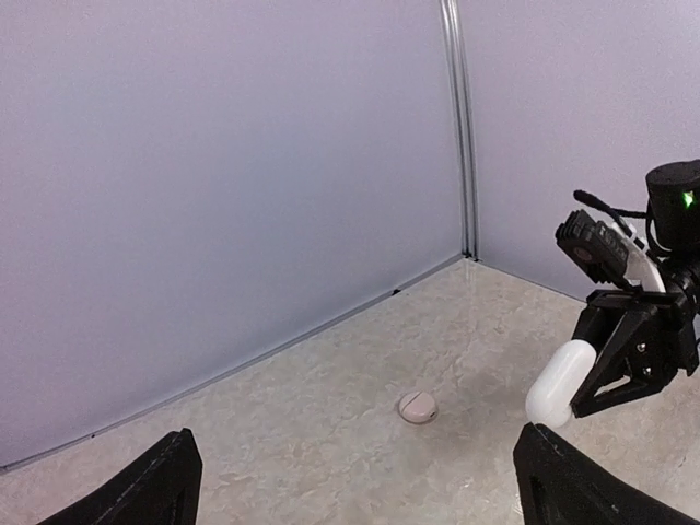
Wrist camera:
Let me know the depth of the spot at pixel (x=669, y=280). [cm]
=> 23.0 cm.
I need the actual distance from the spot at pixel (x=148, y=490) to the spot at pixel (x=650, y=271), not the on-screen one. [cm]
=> 30.2 cm.
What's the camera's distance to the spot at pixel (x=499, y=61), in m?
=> 0.687 m.
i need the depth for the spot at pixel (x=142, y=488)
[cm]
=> 6.5 cm.
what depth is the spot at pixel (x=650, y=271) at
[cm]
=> 21.8 cm.
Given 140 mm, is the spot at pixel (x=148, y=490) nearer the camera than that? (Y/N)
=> Y.
